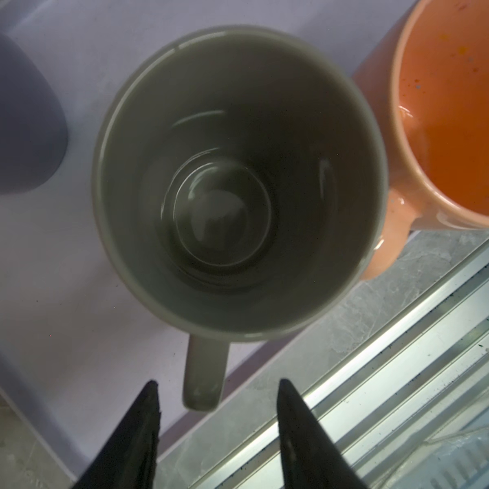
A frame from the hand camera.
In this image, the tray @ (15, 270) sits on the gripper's left.
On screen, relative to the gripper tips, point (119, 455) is lower.
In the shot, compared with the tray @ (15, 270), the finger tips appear lower.
